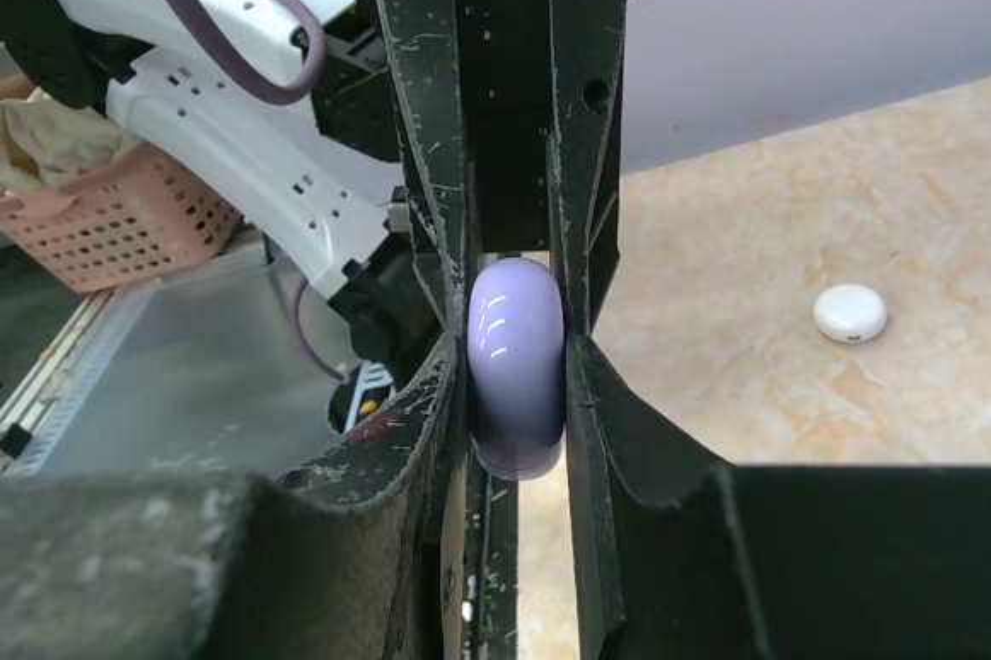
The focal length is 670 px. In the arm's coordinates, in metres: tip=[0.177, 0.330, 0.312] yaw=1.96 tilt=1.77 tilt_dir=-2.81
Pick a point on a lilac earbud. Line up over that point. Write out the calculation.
Lilac earbud: pixel (517, 318)
Where the gripper would land: (529, 347)
Gap right in the picture ≈ 0.002 m
Gap up in the picture ≈ -0.008 m (measured parallel to the ground, though from here the point appears above the landing spot)
Picture right, in the arm's axes = (cos(yaw), sin(yaw)) = (cos(1.96), sin(1.96)) = (-0.379, 0.925)
Picture up, in the arm's axes = (-sin(yaw), cos(yaw)) = (-0.925, -0.379)
Move = gap right × picture right + gap up × picture up = 0.002 × (-0.379, 0.925) + (-0.008) × (-0.925, -0.379) = (0.007, 0.005) m
Goal = tip + move = (0.177, 0.330) + (0.007, 0.005) = (0.184, 0.335) m
Distance to move = √(0.007² + 0.005²) = 0.009 m
Lined up before moving (within 0.02 m)? 0.009 < 0.02, so yes
